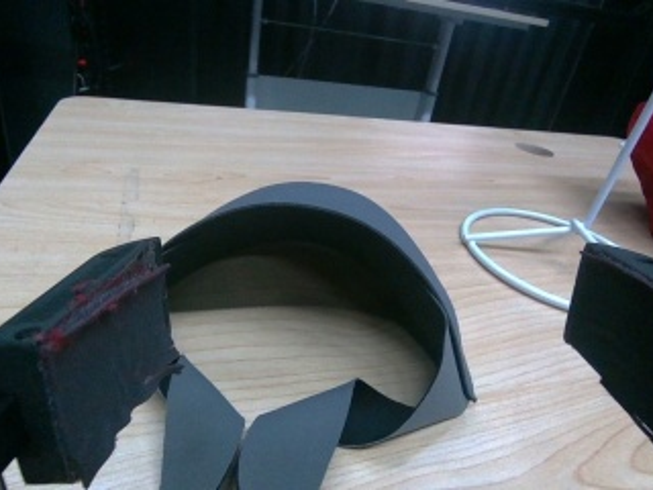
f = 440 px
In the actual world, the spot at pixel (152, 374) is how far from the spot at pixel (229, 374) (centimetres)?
Around 10.9 cm.
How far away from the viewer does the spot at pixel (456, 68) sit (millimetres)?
The camera is 2207 mm from the spot at pixel (456, 68).
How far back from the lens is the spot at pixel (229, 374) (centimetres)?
Around 18.8 cm.
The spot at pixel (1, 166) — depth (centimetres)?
The spot at pixel (1, 166) sits about 132.7 cm away.
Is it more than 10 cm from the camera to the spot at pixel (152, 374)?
no
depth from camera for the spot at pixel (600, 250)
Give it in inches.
3.4 in from the camera.
